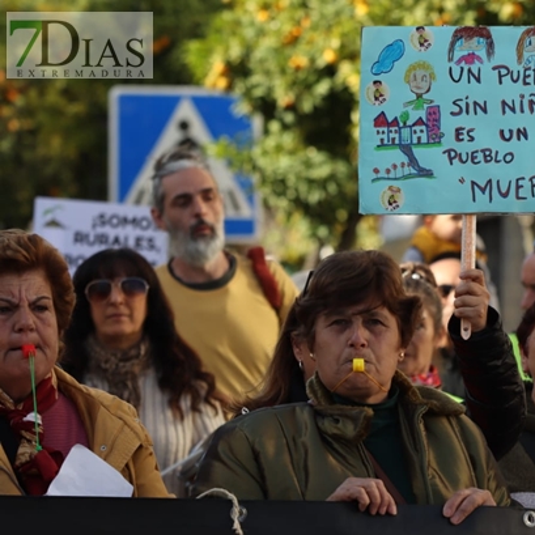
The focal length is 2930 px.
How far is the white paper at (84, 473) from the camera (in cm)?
755.2
